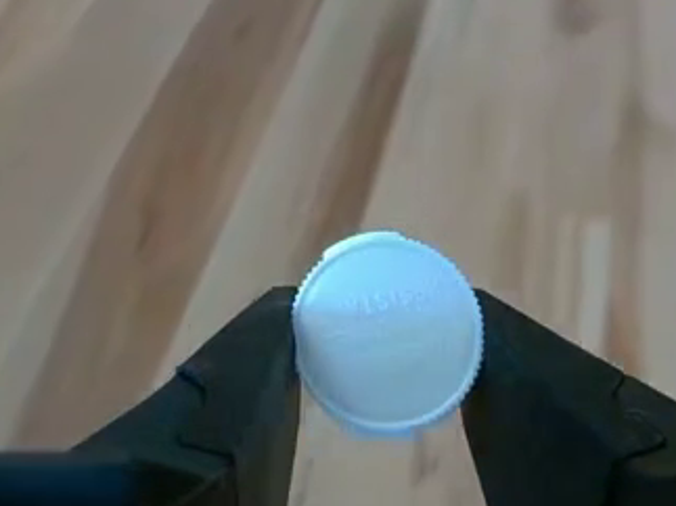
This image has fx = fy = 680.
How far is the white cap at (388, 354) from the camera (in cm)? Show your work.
Physical size ≈ 2.7 cm
Endpoints: (388, 233), (388, 433)
Size in the image = 433 − 233 = 200 px
Distance = focal length × physical size ÷ size in the image = 680 × 2.7 ÷ 200 = 9.2 cm
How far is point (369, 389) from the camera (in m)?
0.089
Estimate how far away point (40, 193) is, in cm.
22.9
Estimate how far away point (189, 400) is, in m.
0.068
